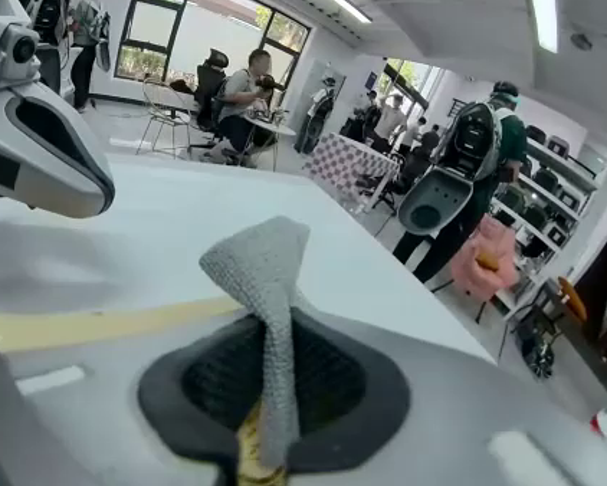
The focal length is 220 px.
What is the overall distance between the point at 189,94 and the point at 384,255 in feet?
14.406

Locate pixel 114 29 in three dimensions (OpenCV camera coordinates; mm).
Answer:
(-3163, -3446, 1692)

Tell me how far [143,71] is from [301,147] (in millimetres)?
3469

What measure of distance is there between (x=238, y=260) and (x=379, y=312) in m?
0.239

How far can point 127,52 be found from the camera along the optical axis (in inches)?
83.46

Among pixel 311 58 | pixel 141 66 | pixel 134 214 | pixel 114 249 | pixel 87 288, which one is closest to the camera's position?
pixel 87 288

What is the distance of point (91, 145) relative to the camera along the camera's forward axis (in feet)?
0.307

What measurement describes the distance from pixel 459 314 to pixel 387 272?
7.224 feet

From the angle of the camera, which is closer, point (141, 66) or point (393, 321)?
point (393, 321)

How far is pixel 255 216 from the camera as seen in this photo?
1.081 ft

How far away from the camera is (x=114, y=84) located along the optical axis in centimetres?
223.9

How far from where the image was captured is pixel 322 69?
366.4 centimetres

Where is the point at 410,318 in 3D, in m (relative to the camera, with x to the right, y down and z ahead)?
(0.153, 0.111, 0.300)

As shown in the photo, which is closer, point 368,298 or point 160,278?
point 160,278

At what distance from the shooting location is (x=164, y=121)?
57.46 inches

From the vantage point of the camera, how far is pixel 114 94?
7.668 feet

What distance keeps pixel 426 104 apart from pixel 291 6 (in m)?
4.453

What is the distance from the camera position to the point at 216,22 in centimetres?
251.3

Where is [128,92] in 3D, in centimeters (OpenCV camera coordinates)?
(-304.1, -250.3, 246.4)

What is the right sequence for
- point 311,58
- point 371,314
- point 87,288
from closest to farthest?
point 87,288 < point 371,314 < point 311,58

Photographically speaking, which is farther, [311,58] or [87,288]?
[311,58]

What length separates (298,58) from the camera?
3.643 m

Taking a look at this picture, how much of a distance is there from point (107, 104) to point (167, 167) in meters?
4.050
